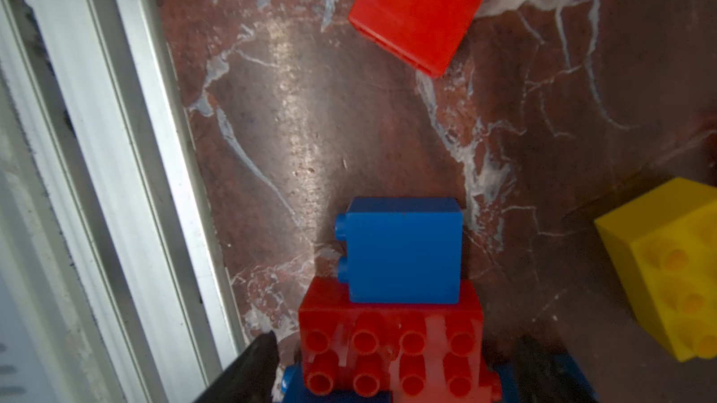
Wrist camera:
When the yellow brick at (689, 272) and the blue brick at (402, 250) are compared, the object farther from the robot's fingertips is the yellow brick.
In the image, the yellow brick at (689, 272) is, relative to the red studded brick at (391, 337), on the right.
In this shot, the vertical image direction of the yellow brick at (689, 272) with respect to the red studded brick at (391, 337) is up.
